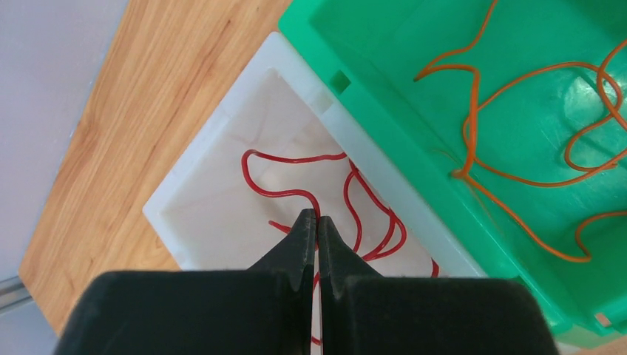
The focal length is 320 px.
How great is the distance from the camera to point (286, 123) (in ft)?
0.583

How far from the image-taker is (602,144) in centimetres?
14.3

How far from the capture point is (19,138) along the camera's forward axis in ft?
0.938

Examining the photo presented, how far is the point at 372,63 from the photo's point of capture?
0.174m

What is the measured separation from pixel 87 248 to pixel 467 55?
1.308 ft

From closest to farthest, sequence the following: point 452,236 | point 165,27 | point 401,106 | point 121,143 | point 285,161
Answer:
point 452,236
point 401,106
point 285,161
point 165,27
point 121,143

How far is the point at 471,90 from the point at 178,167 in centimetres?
15.2

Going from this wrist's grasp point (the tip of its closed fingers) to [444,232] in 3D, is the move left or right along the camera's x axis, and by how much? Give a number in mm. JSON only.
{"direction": "right", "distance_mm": 43}

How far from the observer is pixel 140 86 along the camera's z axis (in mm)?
269

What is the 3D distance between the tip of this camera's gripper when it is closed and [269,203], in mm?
84

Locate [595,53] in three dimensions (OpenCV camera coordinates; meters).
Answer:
(0.123, -0.056, 0.140)

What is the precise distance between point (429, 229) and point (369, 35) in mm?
97

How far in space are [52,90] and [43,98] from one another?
0.010 m

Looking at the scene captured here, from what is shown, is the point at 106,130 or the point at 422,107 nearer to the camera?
the point at 422,107

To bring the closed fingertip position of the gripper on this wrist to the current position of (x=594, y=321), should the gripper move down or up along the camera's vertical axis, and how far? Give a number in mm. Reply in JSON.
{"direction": "down", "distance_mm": 34}

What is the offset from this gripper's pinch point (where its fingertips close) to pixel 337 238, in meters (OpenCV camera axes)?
(0.007, 0.001, -0.039)

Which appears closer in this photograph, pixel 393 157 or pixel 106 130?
pixel 393 157

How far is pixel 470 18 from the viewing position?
15.7 centimetres

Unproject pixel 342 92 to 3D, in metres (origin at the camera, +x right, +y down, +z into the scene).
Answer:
(0.008, -0.031, 0.113)

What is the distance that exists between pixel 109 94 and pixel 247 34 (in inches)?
6.31

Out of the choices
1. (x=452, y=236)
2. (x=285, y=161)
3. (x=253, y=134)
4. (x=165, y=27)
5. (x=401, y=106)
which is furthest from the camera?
(x=165, y=27)

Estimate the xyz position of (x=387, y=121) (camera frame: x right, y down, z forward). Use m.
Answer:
(0.023, -0.020, 0.108)

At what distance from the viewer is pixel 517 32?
15.0 cm

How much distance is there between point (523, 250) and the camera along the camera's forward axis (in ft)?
0.372

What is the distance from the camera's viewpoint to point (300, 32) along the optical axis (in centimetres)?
11.6

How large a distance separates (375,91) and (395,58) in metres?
0.067

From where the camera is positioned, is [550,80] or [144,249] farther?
[144,249]
